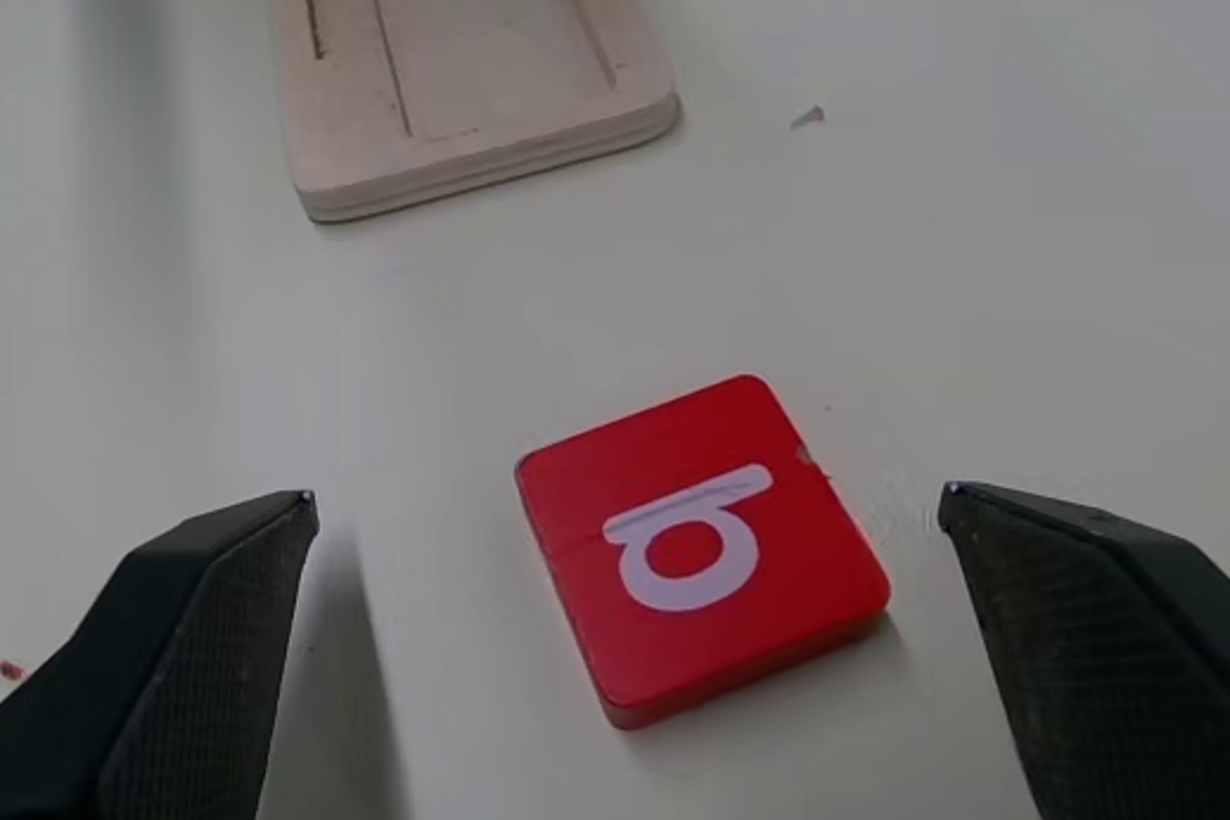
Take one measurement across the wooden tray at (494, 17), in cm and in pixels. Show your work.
Real span ≈ 6.3 cm
Endpoints: (276, 45), (631, 0)
Apparent span = √((631 − 276)² + (45 − 0)²) = 358 px
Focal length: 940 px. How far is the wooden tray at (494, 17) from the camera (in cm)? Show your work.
Distance from the camera = focal length × real span / apparent span = 940 × 6.3 / 358 = 16.5 cm
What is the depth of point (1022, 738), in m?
0.084
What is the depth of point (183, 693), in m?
0.066
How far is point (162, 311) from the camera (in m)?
0.141
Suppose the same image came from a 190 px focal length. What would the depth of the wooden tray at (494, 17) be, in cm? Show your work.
Distance from the camera = focal length × real span / apparent span = 190 × 6.3 / 358 = 3.3 cm
